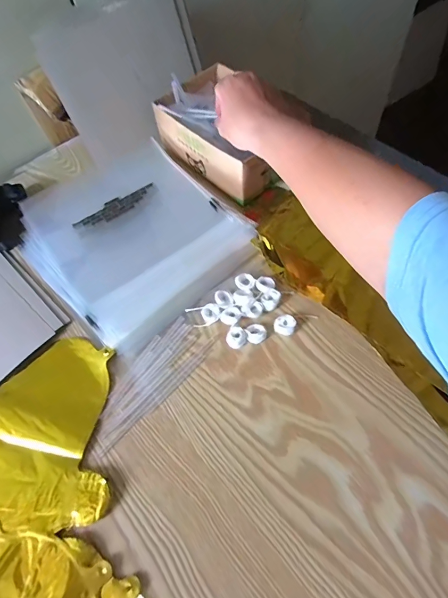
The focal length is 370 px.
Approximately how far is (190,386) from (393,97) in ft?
6.417

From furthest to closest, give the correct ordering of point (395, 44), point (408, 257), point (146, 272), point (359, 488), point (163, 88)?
1. point (395, 44)
2. point (163, 88)
3. point (146, 272)
4. point (359, 488)
5. point (408, 257)

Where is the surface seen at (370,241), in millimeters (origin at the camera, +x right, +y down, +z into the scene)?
(112, -44, 281)

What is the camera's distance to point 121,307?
0.408 m

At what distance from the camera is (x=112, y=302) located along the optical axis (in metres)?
0.411

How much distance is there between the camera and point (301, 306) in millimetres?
406

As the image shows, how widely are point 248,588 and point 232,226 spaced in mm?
351

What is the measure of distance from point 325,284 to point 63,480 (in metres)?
0.325

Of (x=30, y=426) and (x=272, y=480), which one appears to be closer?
(x=272, y=480)

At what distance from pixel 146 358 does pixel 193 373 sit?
0.053 metres

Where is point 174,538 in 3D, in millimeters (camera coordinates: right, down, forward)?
(-42, 201, 310)

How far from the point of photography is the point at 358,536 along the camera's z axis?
0.299m

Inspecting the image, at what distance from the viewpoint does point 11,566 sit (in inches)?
11.93

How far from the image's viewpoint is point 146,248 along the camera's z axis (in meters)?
0.450

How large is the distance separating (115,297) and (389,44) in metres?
1.216

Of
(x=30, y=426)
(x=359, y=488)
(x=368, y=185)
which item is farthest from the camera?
(x=30, y=426)

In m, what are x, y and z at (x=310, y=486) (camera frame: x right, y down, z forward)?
(0.075, 0.163, 0.319)

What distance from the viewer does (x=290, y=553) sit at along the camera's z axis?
0.297 meters

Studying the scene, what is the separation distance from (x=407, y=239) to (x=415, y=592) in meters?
0.265

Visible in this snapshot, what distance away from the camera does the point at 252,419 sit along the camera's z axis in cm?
34.9

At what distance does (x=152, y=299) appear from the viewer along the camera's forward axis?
1.368 ft

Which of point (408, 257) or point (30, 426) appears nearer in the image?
point (408, 257)

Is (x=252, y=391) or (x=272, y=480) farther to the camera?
(x=252, y=391)
